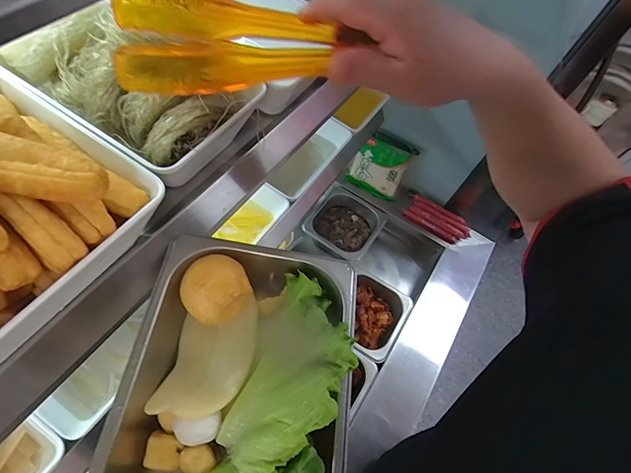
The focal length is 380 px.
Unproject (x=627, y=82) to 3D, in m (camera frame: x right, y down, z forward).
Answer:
(1.089, -0.537, 1.310)

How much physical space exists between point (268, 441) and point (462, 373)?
156.5 centimetres

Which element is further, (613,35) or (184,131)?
(613,35)

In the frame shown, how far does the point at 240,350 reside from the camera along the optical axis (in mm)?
332

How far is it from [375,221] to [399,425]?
0.487 m

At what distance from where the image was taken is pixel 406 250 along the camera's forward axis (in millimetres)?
1035

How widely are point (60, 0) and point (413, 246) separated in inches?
37.06

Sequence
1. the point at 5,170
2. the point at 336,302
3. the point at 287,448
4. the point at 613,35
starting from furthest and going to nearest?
the point at 613,35 → the point at 336,302 → the point at 287,448 → the point at 5,170

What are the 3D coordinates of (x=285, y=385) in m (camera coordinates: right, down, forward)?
(-0.023, 0.117, 0.296)

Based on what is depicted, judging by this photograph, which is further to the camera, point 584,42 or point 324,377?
point 584,42

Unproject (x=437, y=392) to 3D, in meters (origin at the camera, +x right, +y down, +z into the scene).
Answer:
(0.494, 0.632, 1.523)

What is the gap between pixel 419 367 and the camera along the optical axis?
0.788 m

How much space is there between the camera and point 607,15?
1.426 feet

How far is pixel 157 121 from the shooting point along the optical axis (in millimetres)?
316

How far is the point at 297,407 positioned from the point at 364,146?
0.750 m

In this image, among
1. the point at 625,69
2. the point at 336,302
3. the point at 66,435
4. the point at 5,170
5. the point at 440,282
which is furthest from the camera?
the point at 625,69

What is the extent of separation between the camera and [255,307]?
0.361 m

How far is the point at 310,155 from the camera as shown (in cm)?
73.3

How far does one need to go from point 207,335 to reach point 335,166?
0.733 metres

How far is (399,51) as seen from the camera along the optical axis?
0.262 meters

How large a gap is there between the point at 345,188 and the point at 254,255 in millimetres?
681

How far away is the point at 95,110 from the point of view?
0.333m

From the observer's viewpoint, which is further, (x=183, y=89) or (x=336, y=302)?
(x=336, y=302)
